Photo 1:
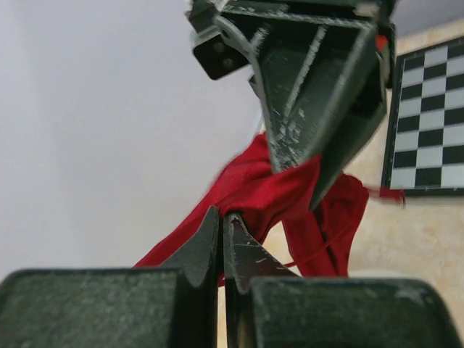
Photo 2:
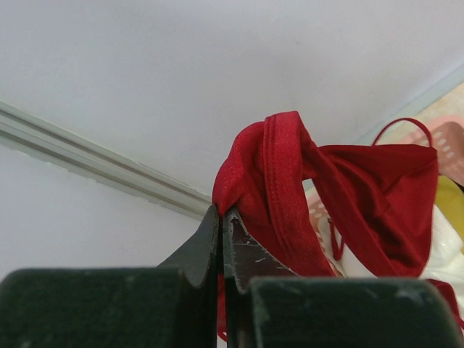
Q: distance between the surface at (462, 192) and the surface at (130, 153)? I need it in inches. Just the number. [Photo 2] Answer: 15.3
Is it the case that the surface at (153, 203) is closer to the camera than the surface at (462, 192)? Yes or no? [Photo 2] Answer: no
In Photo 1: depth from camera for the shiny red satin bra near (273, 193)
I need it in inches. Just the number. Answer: 5.6
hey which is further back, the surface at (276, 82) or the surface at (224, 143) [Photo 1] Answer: surface at (224, 143)
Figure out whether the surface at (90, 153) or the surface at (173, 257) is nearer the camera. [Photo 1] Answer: surface at (173, 257)
